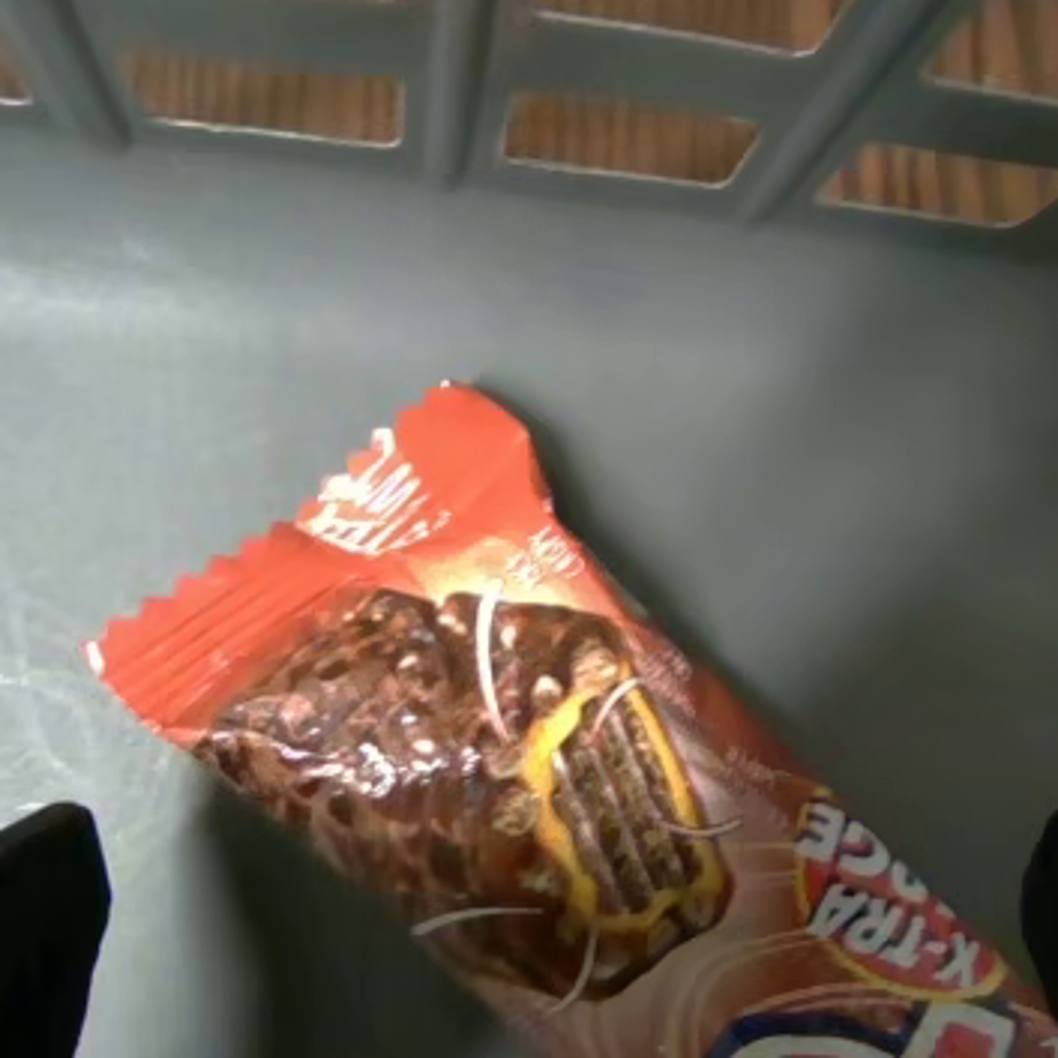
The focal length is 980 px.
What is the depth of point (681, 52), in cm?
8.6
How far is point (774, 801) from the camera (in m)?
0.106
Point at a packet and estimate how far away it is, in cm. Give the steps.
Pixel: (403, 666)
Edge pixels: (448, 964), (736, 701)
Size in the image = √((736 - 448)² + (964 - 701)²) = 390 px
Real size ≈ 4.2 cm
Distance from the camera = focal length × real size / size in the image = 980 × 4.2 / 390 = 10.6 cm
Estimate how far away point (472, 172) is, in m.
0.106
